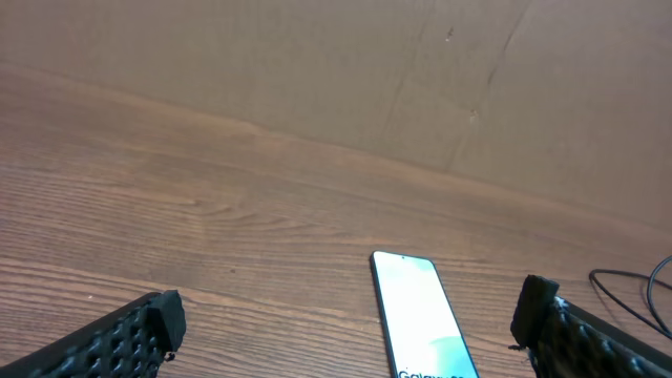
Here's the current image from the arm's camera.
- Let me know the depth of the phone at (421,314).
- 32.7 cm.
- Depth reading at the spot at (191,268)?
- 30.5 cm.
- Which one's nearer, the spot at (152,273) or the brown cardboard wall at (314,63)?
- The spot at (152,273).
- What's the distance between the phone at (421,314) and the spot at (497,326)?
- 8.9 cm.
